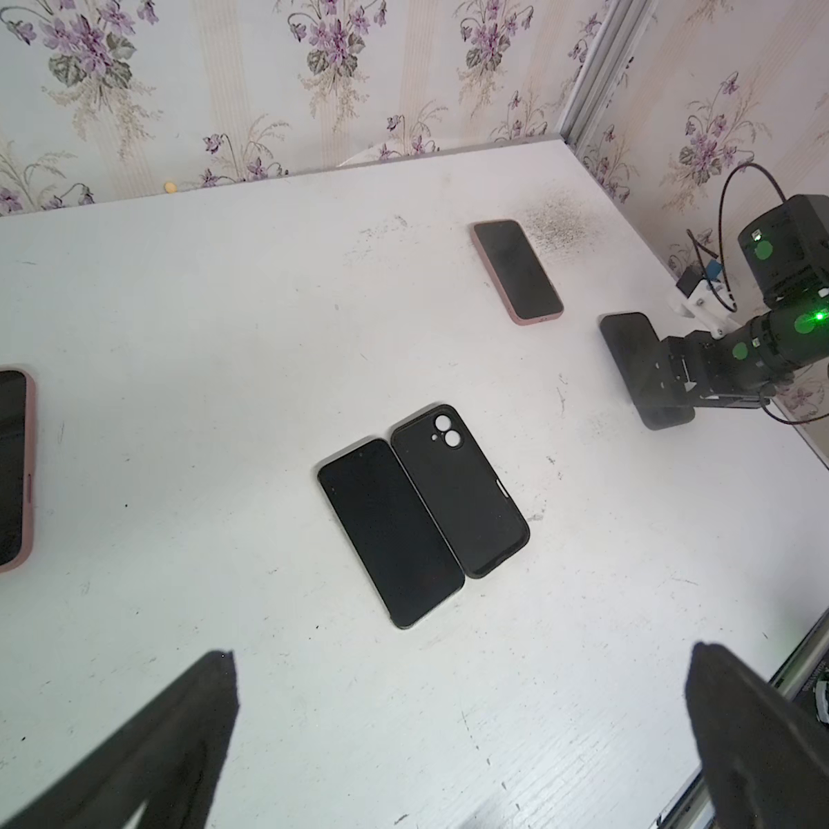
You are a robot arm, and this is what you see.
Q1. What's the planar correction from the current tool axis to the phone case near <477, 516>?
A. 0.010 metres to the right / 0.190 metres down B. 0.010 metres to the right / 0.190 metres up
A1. A

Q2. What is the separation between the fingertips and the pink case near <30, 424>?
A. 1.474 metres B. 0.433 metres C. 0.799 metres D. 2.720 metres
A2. B

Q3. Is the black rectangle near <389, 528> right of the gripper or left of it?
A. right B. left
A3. B

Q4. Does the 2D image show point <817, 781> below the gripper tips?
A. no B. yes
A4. B

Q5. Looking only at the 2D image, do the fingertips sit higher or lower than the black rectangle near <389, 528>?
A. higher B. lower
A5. B

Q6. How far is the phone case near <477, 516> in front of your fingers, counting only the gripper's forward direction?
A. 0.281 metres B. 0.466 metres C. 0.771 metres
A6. A

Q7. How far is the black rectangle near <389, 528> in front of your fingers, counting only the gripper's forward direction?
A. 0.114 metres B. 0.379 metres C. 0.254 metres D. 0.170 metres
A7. C

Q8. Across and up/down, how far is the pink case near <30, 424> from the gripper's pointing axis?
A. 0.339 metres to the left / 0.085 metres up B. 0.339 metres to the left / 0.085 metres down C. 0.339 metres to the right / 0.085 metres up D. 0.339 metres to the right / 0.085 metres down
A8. B

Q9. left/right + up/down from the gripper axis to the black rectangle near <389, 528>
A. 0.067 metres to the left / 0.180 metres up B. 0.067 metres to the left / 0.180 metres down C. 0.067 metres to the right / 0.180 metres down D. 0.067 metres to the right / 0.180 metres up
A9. B

